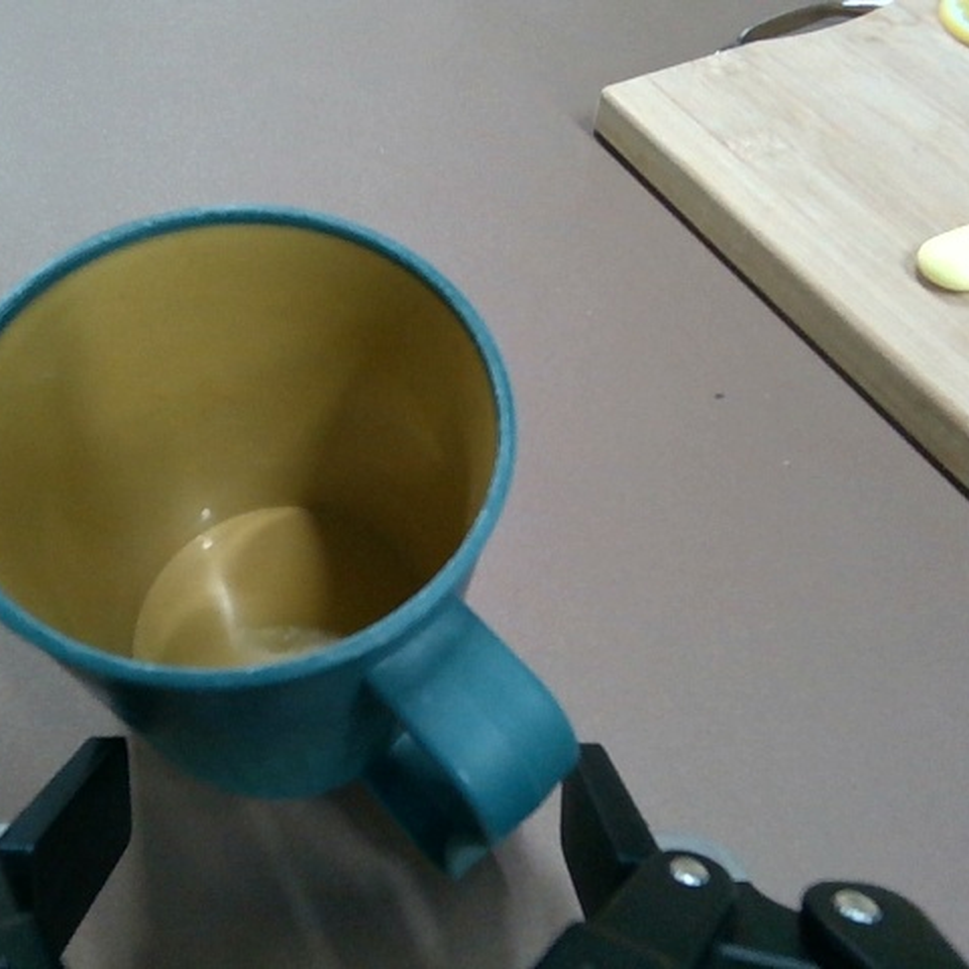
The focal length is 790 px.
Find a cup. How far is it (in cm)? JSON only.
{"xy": [221, 507], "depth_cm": 19.9}
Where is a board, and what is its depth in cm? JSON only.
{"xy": [834, 182], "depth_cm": 26.9}
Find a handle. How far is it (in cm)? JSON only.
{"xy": [471, 737], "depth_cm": 10.0}
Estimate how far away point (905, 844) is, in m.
0.17
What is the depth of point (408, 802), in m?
0.16
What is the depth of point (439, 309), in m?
0.12
